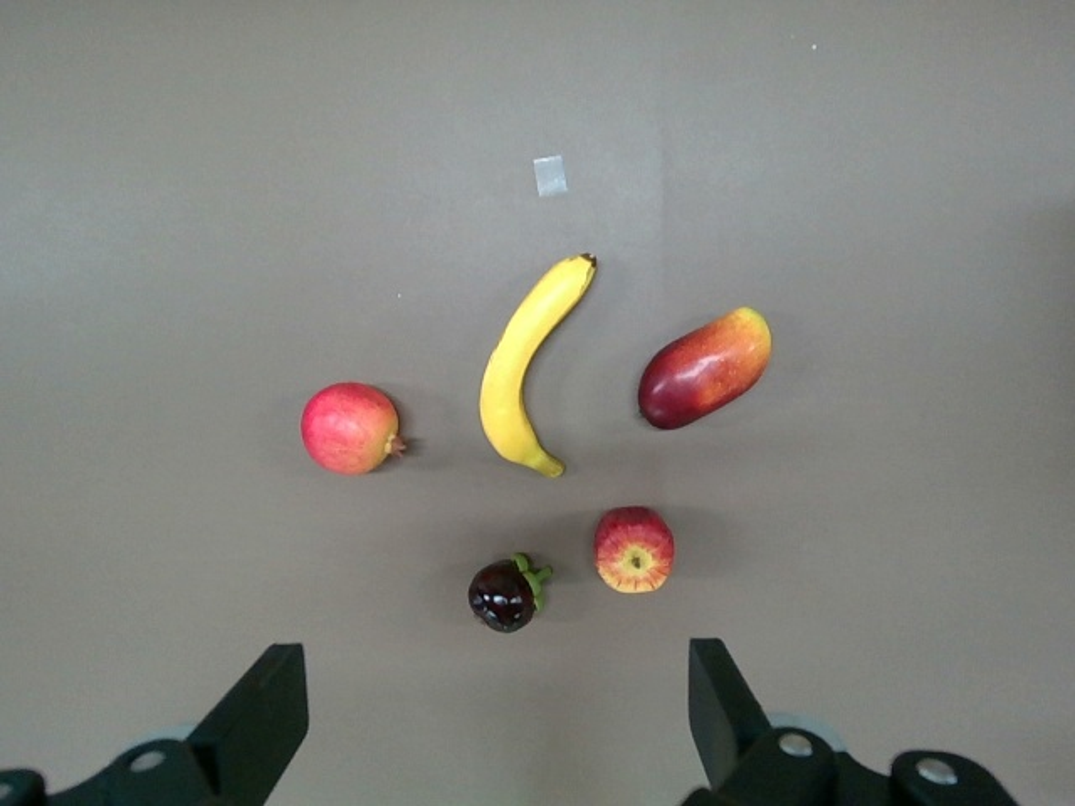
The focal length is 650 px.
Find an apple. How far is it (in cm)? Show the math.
Position in the image: (634, 548)
Edges: (634, 507), (634, 593)
Size in the image = 593 - 507 = 86 px
Actual size ≈ 7.0 cm
Distance from the camera = focal length * actual size / size in the image = 650 * 7.0 / 86 = 52.9 cm
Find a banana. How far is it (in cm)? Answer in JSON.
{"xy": [526, 360], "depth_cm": 53.2}
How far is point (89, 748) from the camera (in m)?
0.663
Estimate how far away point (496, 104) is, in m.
0.530
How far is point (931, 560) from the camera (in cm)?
56.8
